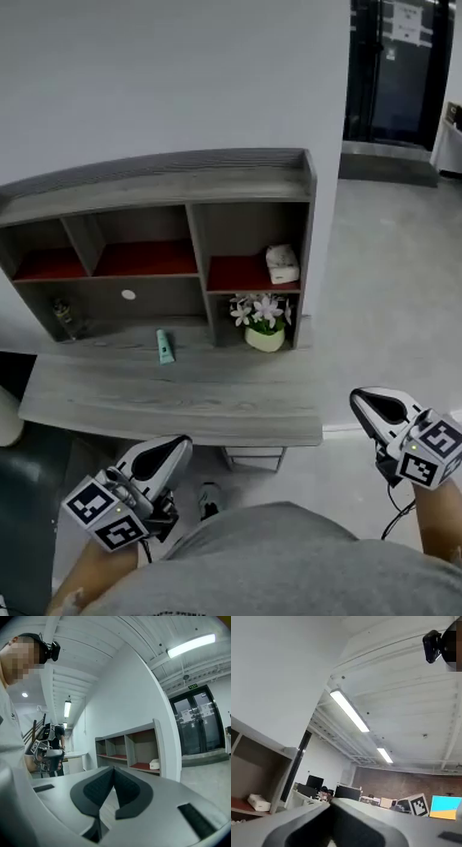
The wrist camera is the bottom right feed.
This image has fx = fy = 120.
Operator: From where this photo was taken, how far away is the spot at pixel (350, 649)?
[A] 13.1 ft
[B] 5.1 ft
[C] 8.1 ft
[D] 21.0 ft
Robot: B
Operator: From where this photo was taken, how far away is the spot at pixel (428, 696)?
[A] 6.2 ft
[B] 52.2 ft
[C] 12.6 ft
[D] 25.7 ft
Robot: A
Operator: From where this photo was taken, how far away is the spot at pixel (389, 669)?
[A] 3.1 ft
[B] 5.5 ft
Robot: B
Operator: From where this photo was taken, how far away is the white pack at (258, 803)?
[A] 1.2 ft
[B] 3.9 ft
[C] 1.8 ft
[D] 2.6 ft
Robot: A
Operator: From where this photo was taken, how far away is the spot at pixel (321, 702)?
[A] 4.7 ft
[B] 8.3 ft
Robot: B
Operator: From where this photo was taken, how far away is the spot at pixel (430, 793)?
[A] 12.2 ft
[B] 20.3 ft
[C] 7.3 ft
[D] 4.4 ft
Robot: A
